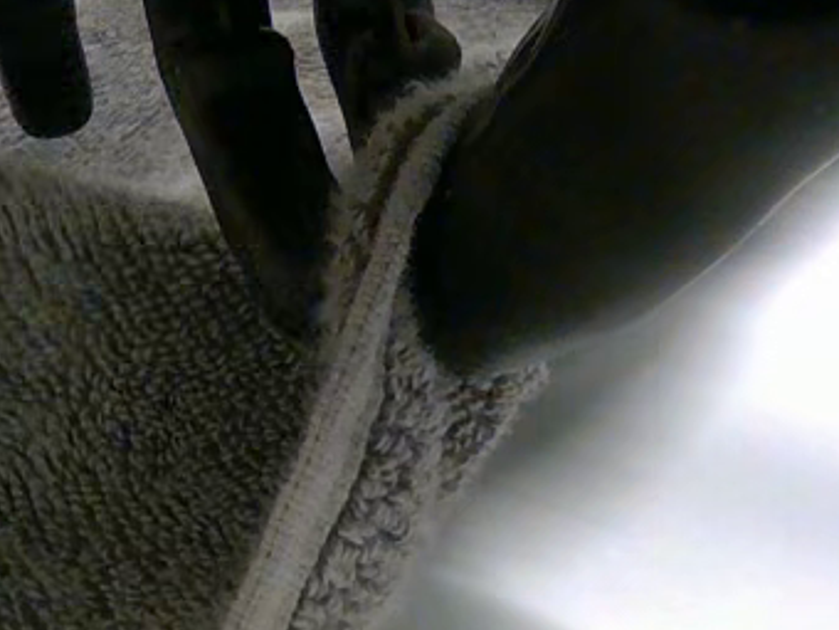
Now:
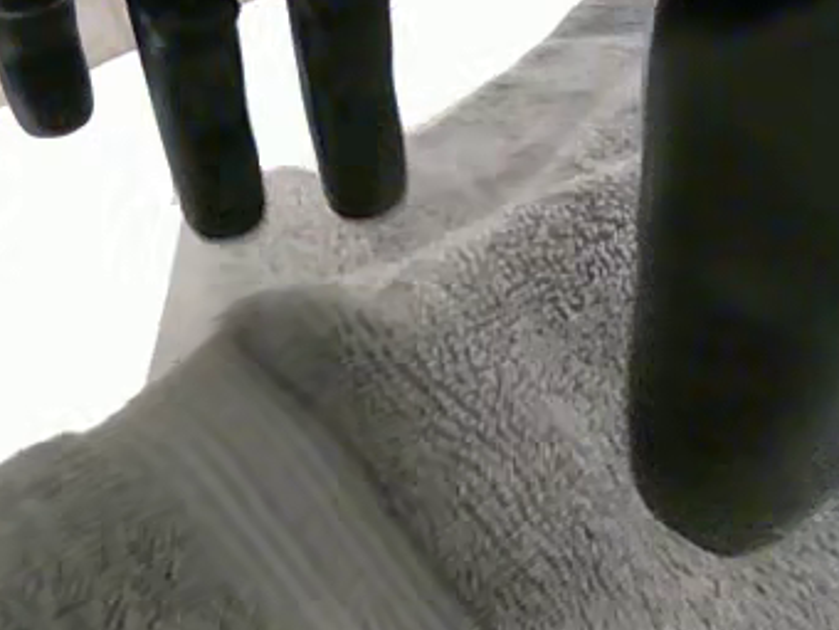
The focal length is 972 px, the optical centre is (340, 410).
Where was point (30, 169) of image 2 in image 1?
out of view
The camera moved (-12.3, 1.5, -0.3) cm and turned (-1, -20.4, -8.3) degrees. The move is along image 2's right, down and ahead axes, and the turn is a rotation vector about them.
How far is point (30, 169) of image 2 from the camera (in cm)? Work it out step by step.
Match in image 1: out of view, so can't triangulate
Depth ≈ 50.1 cm
